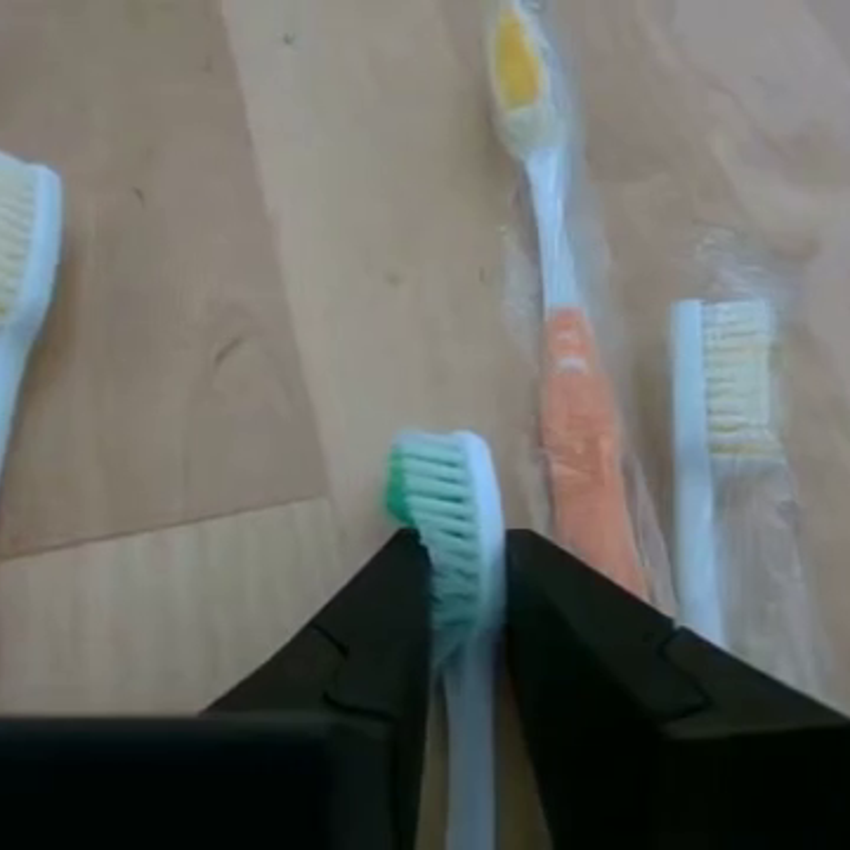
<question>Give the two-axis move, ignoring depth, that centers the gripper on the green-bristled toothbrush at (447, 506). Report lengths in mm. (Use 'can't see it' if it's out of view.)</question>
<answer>left 2 mm / up 5 mm</answer>
